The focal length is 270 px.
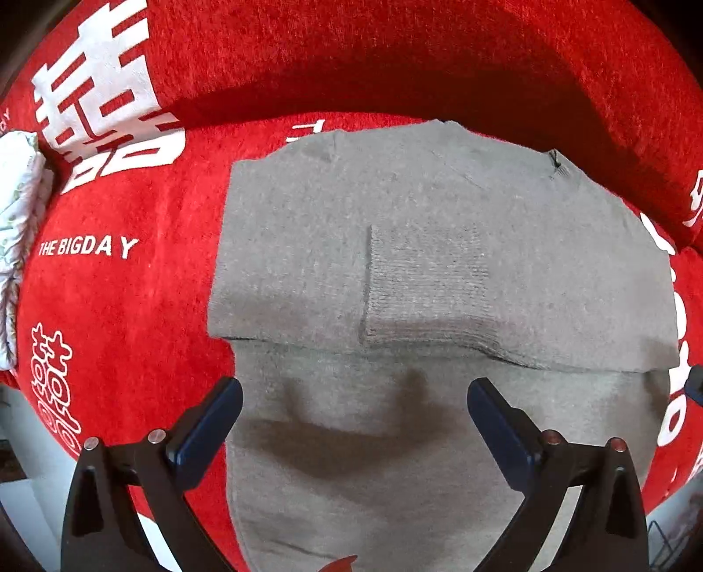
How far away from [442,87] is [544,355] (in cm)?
23.6

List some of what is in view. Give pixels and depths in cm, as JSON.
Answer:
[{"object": "grey knit garment", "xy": [439, 273], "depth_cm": 17.0}]

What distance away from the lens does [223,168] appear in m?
0.237

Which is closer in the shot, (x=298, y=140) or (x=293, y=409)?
(x=293, y=409)

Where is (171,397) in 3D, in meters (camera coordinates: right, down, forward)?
(-0.145, 0.082, 0.171)

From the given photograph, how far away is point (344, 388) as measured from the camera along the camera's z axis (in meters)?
0.154

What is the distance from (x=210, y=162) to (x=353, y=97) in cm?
16.9

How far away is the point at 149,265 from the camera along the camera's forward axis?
0.215m

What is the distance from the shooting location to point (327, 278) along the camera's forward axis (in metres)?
0.174

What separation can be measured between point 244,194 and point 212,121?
167 mm

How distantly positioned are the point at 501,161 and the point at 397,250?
14.1 centimetres

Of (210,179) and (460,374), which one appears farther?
(210,179)

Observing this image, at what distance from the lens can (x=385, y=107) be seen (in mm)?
222

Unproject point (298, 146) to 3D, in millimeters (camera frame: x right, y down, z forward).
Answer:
(-48, -132, 212)

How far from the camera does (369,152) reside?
0.665 feet

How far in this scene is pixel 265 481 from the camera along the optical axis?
0.140 m

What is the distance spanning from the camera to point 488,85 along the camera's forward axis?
16.1 centimetres

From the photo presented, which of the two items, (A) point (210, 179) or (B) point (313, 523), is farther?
(A) point (210, 179)
